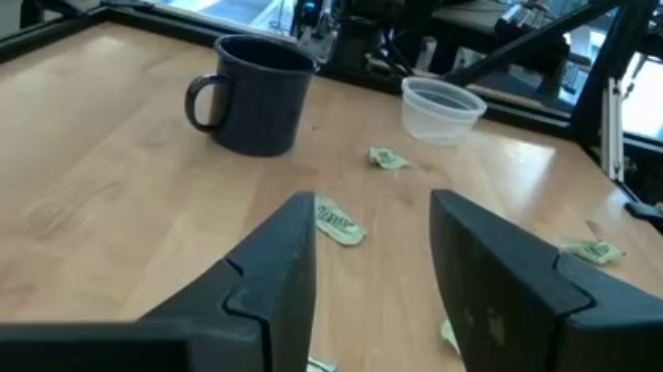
the black handled mug forward separation from the gripper tips along the gripper's axis	34.8 cm
sideways move to the black handled mug	6.7 cm left
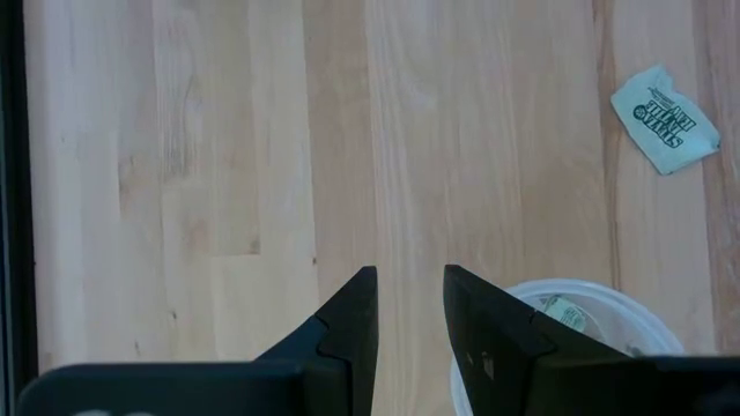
the pale green Stevia sachet located at (672, 131) forward separation from the gripper tips along the gripper's axis	11.3 cm
sideways move to the pale green Stevia sachet located at (672, 131)	15.6 cm right
